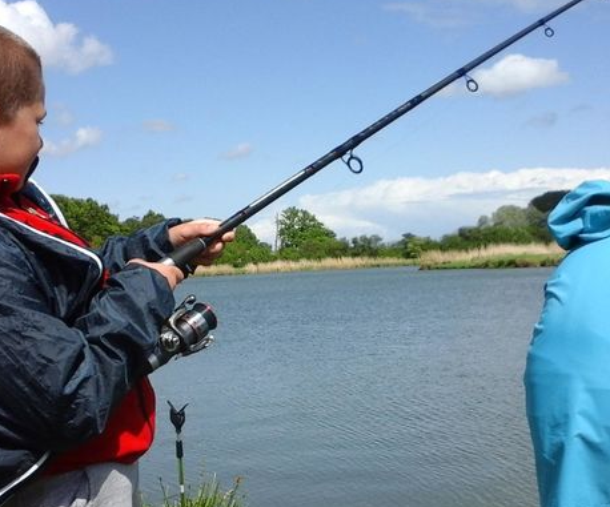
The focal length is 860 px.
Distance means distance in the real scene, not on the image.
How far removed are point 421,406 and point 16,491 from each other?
27.4 ft

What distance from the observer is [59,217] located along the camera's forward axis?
2377 mm

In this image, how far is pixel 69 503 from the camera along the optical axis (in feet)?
6.41

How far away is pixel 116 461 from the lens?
6.68 feet

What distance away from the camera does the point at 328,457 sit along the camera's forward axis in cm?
798

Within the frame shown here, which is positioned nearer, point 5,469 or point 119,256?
point 5,469

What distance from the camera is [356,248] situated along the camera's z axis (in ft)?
221

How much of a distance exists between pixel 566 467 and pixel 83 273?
1.52 metres

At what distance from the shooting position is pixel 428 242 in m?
61.7

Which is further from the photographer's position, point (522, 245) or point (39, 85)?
point (522, 245)

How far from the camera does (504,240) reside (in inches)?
2142

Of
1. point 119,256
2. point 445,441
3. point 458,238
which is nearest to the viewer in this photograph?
point 119,256

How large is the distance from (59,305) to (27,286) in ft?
0.48

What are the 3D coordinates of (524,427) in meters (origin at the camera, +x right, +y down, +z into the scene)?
(2.16, 1.72, 8.52)

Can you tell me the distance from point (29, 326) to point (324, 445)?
6933 mm

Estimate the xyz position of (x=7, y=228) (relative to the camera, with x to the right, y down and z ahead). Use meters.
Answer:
(-0.65, -0.06, 1.87)

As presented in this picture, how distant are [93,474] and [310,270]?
63.2m

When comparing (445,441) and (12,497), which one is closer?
(12,497)

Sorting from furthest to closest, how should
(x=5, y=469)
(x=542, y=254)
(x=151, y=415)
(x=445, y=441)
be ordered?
(x=542, y=254) > (x=445, y=441) > (x=151, y=415) > (x=5, y=469)

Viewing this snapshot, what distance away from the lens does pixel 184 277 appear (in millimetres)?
2476

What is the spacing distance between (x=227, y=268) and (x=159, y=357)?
57.6 metres

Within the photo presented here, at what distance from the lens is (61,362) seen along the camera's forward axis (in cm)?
177

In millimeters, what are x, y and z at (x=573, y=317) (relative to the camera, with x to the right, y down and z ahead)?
(822, 196, 2642)
